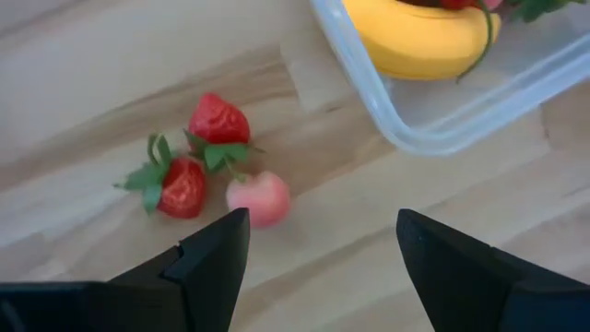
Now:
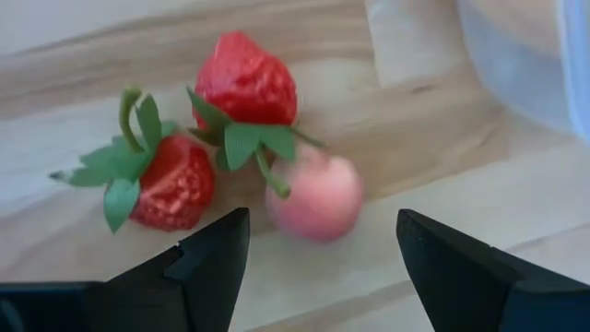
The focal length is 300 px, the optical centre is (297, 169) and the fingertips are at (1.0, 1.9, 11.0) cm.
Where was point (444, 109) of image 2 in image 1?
[349, 121]
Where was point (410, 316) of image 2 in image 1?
[355, 273]
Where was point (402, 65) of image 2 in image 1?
[317, 96]
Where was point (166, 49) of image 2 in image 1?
[170, 107]
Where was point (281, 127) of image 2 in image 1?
[238, 144]
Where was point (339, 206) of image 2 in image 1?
[272, 200]
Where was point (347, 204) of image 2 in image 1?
[276, 198]
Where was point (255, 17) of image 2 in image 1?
[222, 82]
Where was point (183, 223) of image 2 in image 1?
[188, 208]
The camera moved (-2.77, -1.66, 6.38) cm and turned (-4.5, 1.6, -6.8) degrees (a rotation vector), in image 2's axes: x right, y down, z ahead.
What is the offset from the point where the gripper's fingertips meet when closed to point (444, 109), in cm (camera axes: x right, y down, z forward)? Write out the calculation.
Same point in image 1: (349, 121)
Lens distortion: small
With the camera's turn undone = (349, 121) rotated by (4.5, -1.6, 6.8) degrees = (348, 103)
Disparity in x = 348 - 444 = -96 px
Pixels from centre = 348 - 297 = 51 px
Depth = (focal length * move right - pixels from centre * move ahead) / disparity = (300 * (-2.77) - 51 * 6.38) / (-96) = (-831 - 325.38) / (-96) = -1156.38 / (-96) = 12.0 cm
Right of the camera = (x - centre x) * depth / focal length = (444 - 297) * 12.0 / 300 = 5.9 cm
Down from the camera = (y - centre y) * depth / focal length = (109 - 169) * 12.0 / 300 = -2.4 cm
Offset = (right, down, depth) - fingertips = (5.9, -2.4, 12.0) - (1.0, 1.9, 11.0) = (4.9, -4.3, 1.0) cm
Between the fingers? no
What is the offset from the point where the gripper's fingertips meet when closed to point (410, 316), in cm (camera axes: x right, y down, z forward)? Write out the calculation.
Same point in image 1: (355, 273)
Lens distortion: small
With the camera's turn undone = (355, 273) rotated by (4.5, -1.6, 6.8) degrees = (334, 252)
Disparity in x = 334 - 410 = -76 px
Pixels from centre = 334 - 297 = 37 px
Depth = (focal length * move right - pixels from centre * move ahead) / disparity = (300 * (-2.77) - 37 * 6.38) / (-76) = (-831 - 236.06) / (-76) = -1067.06 / (-76) = 14.0 cm
Right of the camera = (x - centre x) * depth / focal length = (410 - 297) * 14.0 / 300 = 5.3 cm
Down from the camera = (y - centre y) * depth / focal length = (316 - 169) * 14.0 / 300 = 6.9 cm
Offset = (right, down, depth) - fingertips = (5.3, 6.9, 14.0) - (1.0, 1.9, 11.0) = (4.3, 5.0, 3.0) cm
Between the fingers? no
